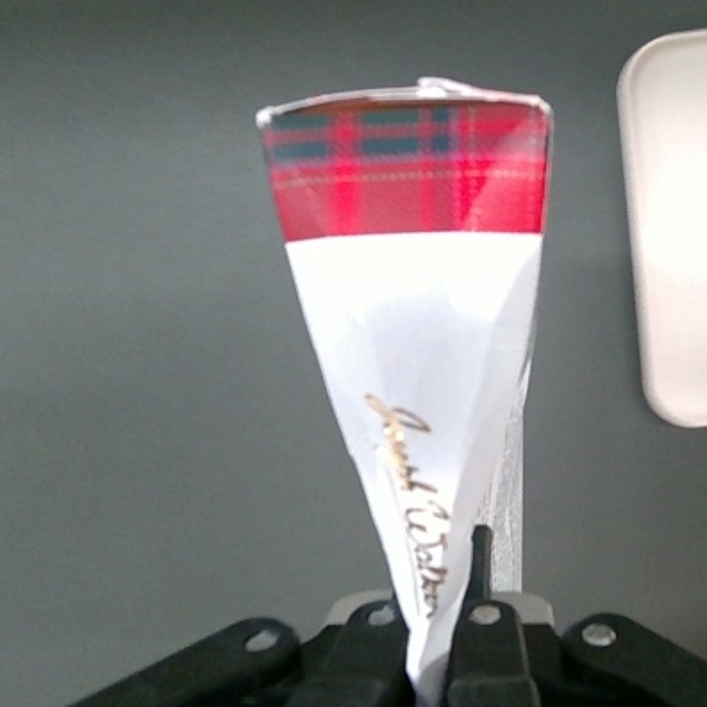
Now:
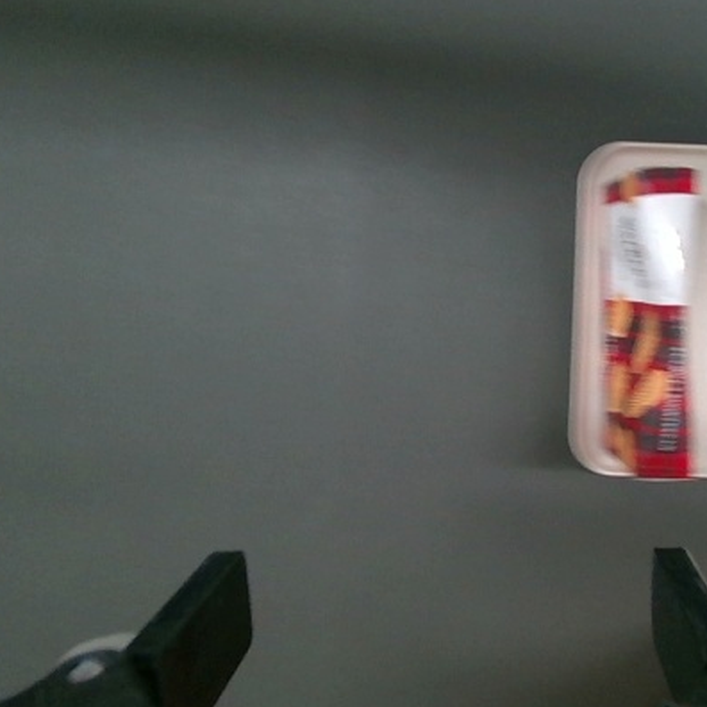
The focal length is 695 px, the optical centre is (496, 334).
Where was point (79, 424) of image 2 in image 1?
[127, 437]
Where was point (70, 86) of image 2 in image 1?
[52, 81]
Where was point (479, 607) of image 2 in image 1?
[570, 583]
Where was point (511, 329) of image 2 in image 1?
[564, 274]
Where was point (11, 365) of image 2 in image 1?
[51, 385]
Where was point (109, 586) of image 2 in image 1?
[187, 596]
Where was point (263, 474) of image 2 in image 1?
[320, 466]
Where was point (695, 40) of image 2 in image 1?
out of view
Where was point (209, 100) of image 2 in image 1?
[196, 70]
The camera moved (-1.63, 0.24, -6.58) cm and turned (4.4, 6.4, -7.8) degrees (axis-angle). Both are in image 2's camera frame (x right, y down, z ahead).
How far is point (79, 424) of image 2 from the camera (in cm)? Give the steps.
Match in image 1: (127, 437)
Lens distortion: small
Without the rotation = (127, 437) rotated by (-4.4, -6.4, 7.8) degrees = (0, 440)
Shift in x = 0 - 79 = -79 px
Pixels from centre = 0 - 496 = -496 px
Depth = (focal length × move right - pixels from centre × move ahead) / shift = (695 × (-1.63) - (-496) × (-6.58)) / (-79) = (-1132.85 - 3263.68) / (-79) = -4396.53 / (-79) = 55.7 cm
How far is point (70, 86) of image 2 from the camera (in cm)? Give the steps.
Match in image 1: (52, 81)
Lens distortion: small
Without the rotation = (52, 81) rotated by (-4.4, -6.4, 7.8) degrees = (-12, 57)
Shift in x = -12 - 70 = -82 px
Pixels from centre = -12 - 496 = -508 px
Depth = (focal length × move right - pixels from centre × move ahead) / shift = (695 × (-1.63) - (-508) × (-6.58)) / (-82) = (-1132.85 - 3342.64) / (-82) = -4475.49 / (-82) = 54.6 cm
